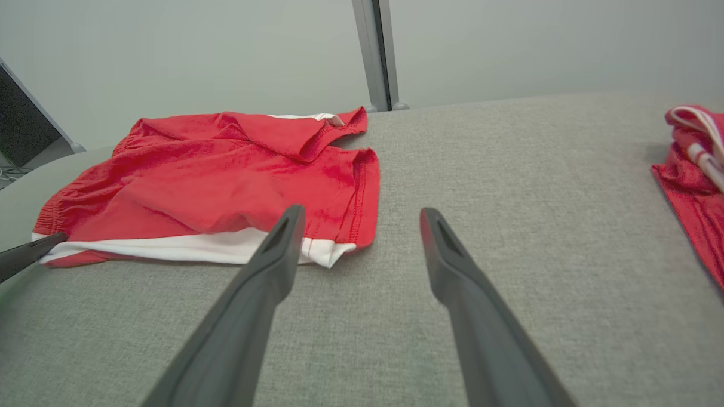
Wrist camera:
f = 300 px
Query: Quick one: depth of the point at <119, 288>?
A) 0.212 m B) 0.422 m
Result: A)
Query: Looking at this photo, is the point at <206, 250> farther from the camera than the point at <116, 122>?
A) No B) Yes
Result: A)
Query: Estimate the true distance between the point at <116, 122> and the point at <291, 249>.
A) 0.546 m B) 0.148 m C) 0.284 m D) 1.049 m
Result: D)
Query: From this vantage point, how far off is the point at <42, 281>?
A) 0.235 m B) 0.486 m C) 1.004 m
Result: A)
Query: Tell me the distance from the viewpoint to the point at <77, 170>.
A) 0.429 m B) 0.240 m
Result: A)
